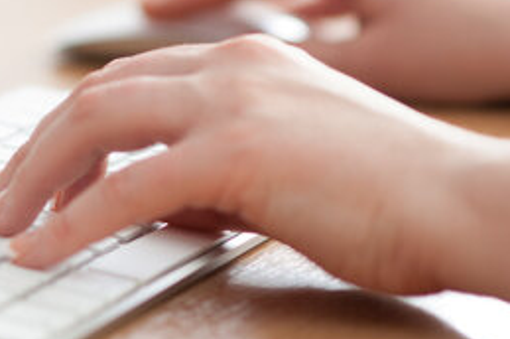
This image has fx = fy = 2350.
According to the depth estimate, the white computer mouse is 925 millimetres from the camera.
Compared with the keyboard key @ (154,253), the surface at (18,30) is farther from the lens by 293 millimetres.
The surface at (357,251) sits 680 millimetres from the camera.
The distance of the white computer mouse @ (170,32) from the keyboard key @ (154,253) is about 237 millimetres.
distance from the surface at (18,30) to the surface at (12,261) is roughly 316 millimetres
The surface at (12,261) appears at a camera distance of 681 millimetres.
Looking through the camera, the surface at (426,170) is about 683 millimetres away.
